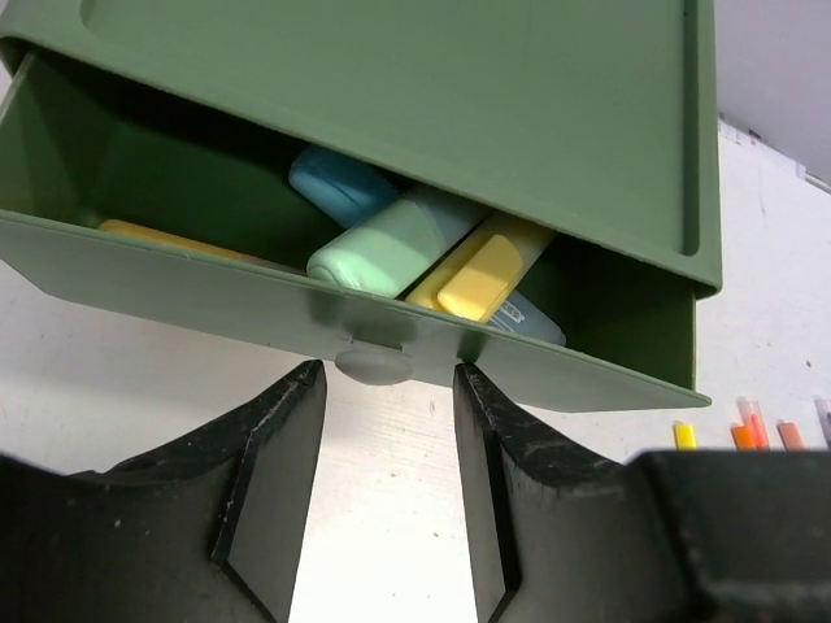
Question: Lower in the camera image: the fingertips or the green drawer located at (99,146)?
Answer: The fingertips.

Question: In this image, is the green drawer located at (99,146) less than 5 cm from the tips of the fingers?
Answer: Nope.

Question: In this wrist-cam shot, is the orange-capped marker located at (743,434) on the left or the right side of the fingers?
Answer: right

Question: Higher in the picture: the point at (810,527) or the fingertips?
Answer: The fingertips.

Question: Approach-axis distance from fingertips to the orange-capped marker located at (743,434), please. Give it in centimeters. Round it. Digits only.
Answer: 12

